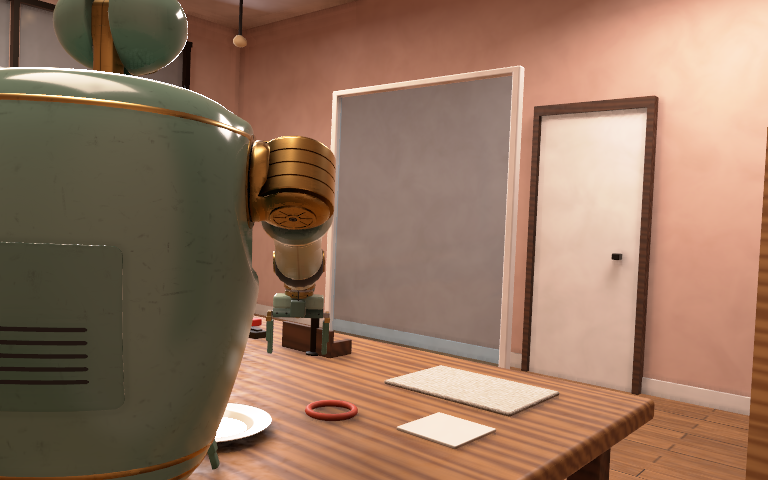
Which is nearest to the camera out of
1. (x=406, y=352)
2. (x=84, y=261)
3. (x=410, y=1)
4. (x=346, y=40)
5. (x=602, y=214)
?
(x=84, y=261)

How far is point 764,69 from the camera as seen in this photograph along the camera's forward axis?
13.917 feet

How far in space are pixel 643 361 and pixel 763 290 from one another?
2801mm

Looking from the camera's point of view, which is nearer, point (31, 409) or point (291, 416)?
point (31, 409)

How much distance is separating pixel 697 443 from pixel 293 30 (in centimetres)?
591.2

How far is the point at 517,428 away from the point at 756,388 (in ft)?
3.947

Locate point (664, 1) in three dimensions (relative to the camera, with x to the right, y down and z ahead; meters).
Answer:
(2.088, -1.775, 4.657)

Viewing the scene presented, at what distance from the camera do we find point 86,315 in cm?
60.4

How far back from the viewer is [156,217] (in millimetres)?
630

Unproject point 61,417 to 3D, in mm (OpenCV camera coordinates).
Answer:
(-319, 175, 618)

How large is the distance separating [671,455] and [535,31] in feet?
11.551

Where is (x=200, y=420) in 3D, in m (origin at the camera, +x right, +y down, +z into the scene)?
(-0.210, 0.206, 0.715)

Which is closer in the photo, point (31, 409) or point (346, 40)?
point (31, 409)

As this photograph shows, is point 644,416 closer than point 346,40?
Yes

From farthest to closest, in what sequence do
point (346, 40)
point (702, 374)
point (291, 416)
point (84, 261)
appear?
1. point (346, 40)
2. point (702, 374)
3. point (291, 416)
4. point (84, 261)

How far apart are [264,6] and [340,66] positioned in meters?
1.131

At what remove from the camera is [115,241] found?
61.1 centimetres

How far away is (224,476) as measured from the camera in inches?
43.53

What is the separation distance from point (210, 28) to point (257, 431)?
23.772ft

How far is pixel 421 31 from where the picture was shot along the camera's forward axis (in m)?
6.113

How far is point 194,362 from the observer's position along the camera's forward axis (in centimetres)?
67.9

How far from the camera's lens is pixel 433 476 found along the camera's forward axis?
3.749ft

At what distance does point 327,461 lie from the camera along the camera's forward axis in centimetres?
119.2
